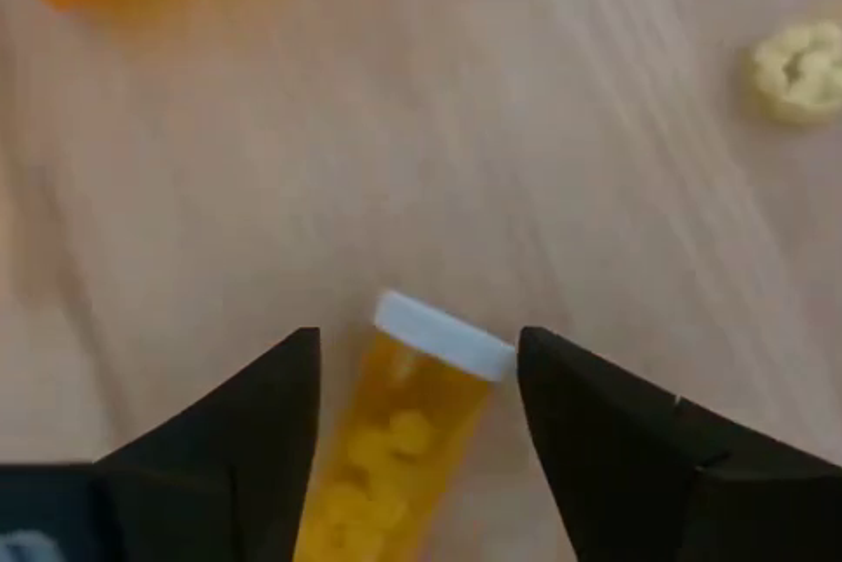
the orange medicine bottle seen at x=359, y=491 above/below tool axis (wrist cam)	27 mm down
the round white cap above/below tool axis (wrist cam)	9 mm up
the orange medicine bottle seen at x=359, y=491 lateral displacement	12 mm left
